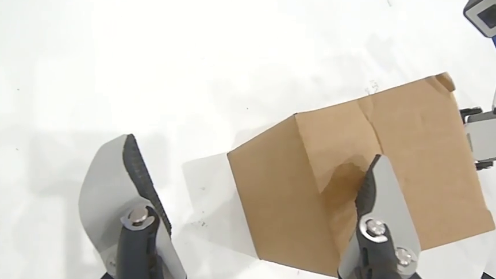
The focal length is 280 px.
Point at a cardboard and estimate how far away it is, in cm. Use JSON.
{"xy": [300, 175], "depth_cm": 12.6}
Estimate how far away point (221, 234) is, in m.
0.18
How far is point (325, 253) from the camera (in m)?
0.13
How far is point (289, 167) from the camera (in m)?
0.13
